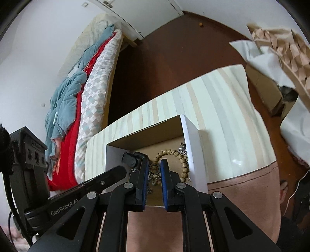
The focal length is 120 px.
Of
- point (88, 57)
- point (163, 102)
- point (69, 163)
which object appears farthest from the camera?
point (88, 57)

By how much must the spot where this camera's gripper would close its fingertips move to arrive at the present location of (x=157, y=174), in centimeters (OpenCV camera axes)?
(0.7, 4.8, 9.6)

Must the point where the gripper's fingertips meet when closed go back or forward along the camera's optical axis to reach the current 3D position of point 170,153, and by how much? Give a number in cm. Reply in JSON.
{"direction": "forward", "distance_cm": 9.6}

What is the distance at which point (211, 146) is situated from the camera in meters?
0.186

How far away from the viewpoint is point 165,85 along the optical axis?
93.4cm

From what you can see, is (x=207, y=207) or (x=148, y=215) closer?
(x=207, y=207)

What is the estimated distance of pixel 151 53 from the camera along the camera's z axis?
1255 millimetres

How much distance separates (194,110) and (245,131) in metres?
0.107

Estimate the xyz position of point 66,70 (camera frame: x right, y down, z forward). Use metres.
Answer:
(-1.754, -1.226, 1.661)

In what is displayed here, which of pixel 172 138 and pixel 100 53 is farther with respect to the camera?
pixel 100 53

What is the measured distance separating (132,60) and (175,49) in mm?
743

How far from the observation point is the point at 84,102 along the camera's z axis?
607mm

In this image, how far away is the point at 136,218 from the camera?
8.85 inches

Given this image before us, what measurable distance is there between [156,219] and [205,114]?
232mm

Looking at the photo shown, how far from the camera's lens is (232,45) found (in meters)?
0.467

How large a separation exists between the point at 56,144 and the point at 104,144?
0.634 metres

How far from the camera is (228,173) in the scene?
0.504ft

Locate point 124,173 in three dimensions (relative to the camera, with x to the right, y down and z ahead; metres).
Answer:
(-0.041, 0.058, 0.156)

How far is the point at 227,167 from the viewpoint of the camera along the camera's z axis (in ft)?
0.519

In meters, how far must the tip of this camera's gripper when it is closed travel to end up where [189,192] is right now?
0.063

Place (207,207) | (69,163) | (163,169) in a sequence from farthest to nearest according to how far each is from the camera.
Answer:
(69,163)
(163,169)
(207,207)

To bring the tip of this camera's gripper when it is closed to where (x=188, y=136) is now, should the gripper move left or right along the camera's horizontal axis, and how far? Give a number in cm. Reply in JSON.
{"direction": "right", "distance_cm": 4.1}

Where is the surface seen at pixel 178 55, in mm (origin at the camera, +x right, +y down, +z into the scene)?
(237, -735, 964)

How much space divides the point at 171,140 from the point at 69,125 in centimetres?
65.1

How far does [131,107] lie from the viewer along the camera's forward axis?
3.649ft

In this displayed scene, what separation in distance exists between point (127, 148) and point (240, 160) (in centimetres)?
23.4

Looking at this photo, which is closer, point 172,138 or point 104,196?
point 104,196
